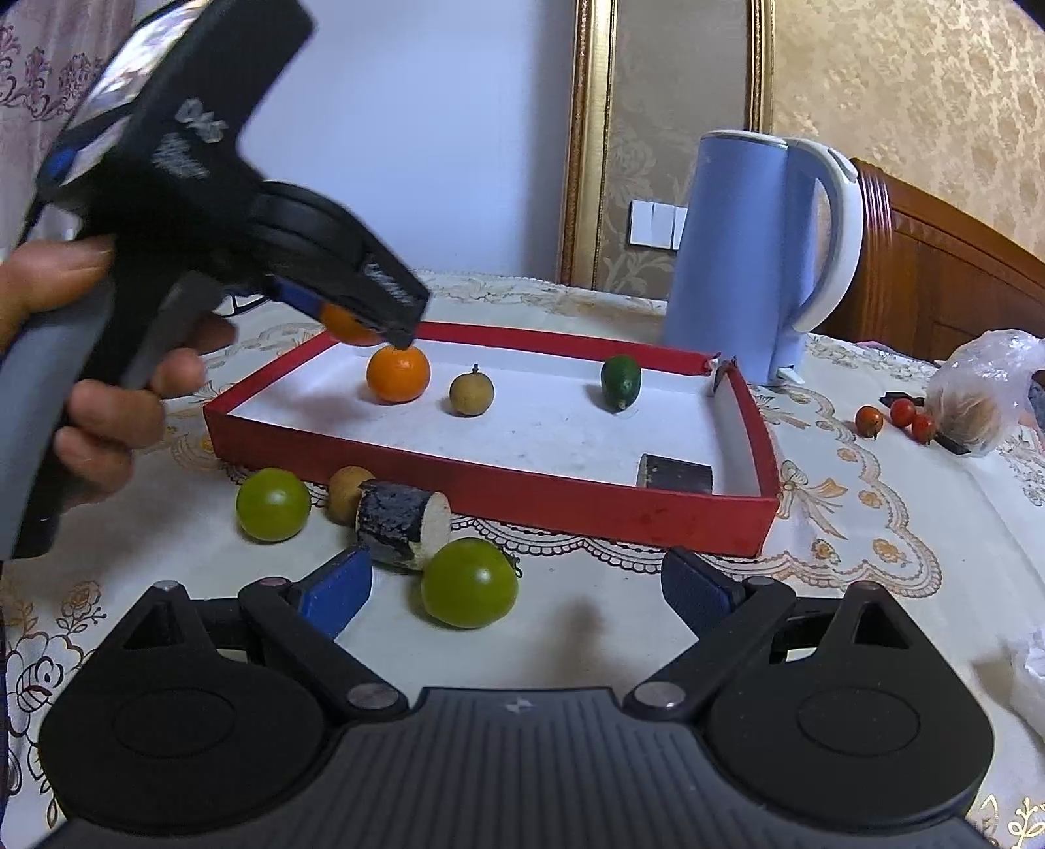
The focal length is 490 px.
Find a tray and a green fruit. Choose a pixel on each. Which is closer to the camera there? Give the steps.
Tray: at (546, 458), depth ≈ 28.6 cm
Green fruit: at (469, 585), depth ≈ 16.6 cm
Compare the depths: 16.6 < 28.6
Closer to the camera: green fruit
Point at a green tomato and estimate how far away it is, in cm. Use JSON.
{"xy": [273, 502], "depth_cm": 20.2}
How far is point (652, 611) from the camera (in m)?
0.187
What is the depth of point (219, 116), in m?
0.084
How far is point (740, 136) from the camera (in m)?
0.338
